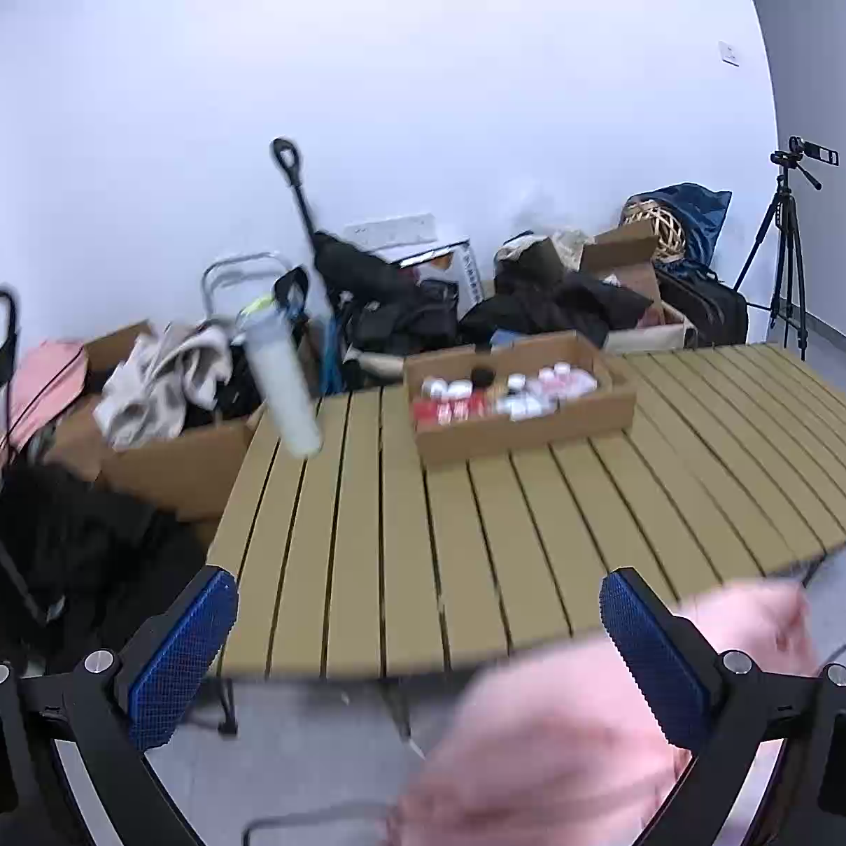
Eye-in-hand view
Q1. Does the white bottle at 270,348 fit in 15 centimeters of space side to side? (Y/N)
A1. Y

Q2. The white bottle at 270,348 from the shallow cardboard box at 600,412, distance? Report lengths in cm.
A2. 44.5 centimeters or so.

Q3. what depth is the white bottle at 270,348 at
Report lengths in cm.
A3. Approximately 53.3 centimeters.

